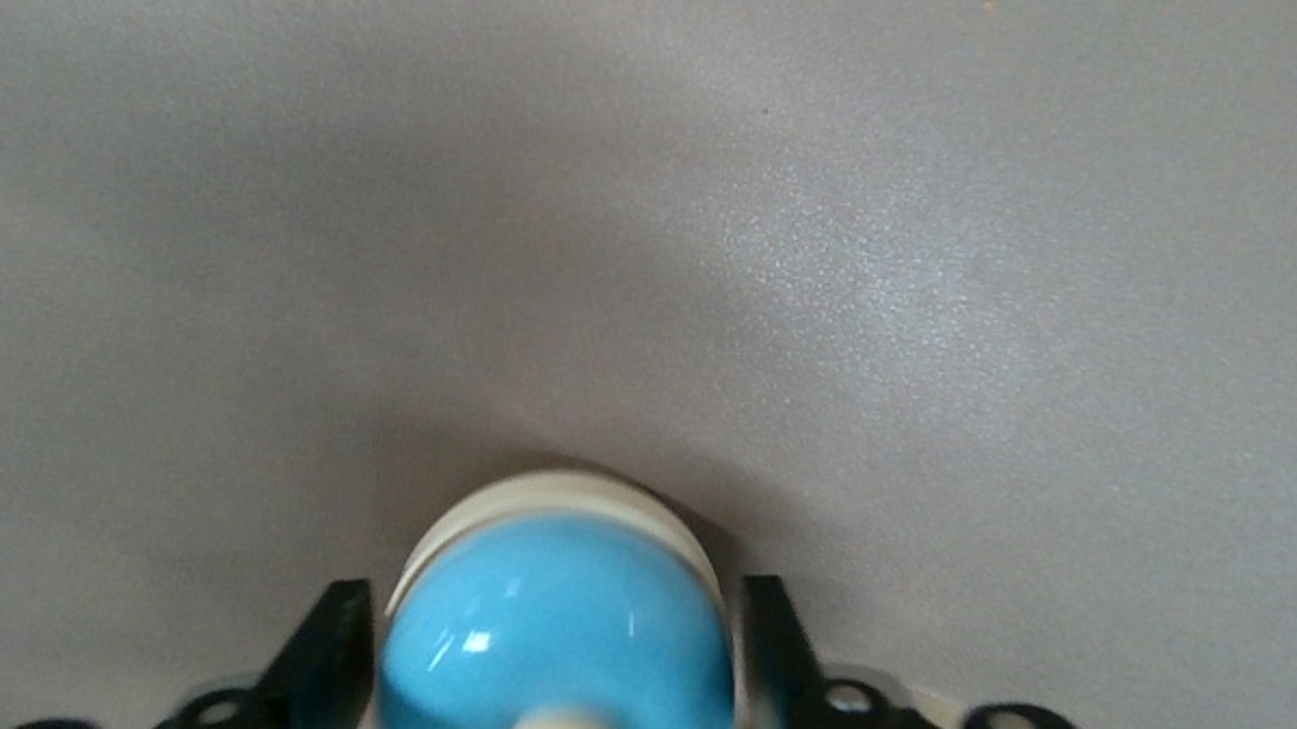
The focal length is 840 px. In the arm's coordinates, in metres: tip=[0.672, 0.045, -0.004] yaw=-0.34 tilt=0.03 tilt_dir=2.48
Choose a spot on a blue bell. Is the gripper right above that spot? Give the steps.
Blue bell: at (556, 665)
Where the gripper would land: (555, 608)
Gap right in the image ≈ 0.003 m
Gap up in the image ≈ 0.012 m (measured in the arm's xy plane; from this camera angle, the point appears below the landing spot)
Image right, in the arm's axes = (cos(yaw), sin(yaw)) = (cos(-0.34), sin(-0.34)) = (0.943, -0.333)
Image up, in the arm's axes = (-sin(yaw), cos(yaw)) = (0.333, 0.943)
Move = gap right × image right + gap up × image up = 0.003 × (0.943, -0.333) + 0.012 × (0.333, 0.943) = (0.007, 0.010) m
Goal = tip + move = (0.672, 0.045) + (0.007, 0.010) = (0.679, 0.055) m
Length of the move = √(0.007² + 0.010²) = 0.012 m
Lined up (within 0.02 m)? 0.012 < 0.02, so yes
